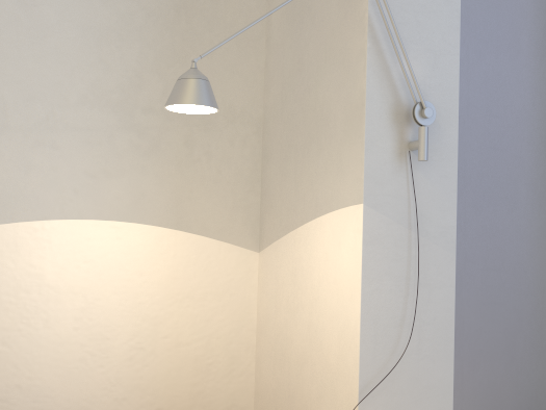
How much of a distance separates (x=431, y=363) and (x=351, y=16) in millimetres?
1132

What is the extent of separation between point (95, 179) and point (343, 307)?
38.8 inches

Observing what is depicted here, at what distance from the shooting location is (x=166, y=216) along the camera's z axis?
3.34 m

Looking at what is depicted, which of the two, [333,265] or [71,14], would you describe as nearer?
[333,265]

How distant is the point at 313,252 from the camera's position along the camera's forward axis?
313 centimetres

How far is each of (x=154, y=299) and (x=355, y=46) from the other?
1.13m

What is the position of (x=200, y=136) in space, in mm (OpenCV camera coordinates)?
(-271, -252, 3416)

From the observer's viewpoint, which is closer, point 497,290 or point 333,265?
point 333,265

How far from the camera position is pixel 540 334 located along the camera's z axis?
5.63 m

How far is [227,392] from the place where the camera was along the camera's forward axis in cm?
341

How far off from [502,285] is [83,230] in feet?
10.1

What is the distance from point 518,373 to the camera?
18.2ft

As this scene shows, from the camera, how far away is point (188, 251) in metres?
3.37

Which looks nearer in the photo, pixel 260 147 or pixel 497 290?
pixel 260 147

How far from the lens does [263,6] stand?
11.7ft

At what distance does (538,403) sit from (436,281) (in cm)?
295

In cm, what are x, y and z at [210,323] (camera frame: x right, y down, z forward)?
(-23, 44, 339)

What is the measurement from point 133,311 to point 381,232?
0.95 meters

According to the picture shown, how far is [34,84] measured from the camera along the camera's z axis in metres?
3.14

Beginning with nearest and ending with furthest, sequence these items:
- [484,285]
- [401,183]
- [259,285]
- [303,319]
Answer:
[401,183]
[303,319]
[259,285]
[484,285]

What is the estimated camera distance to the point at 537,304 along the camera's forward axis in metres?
5.63

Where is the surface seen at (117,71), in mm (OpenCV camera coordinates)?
(-560, -480, 3281)

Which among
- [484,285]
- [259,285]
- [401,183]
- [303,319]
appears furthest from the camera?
[484,285]
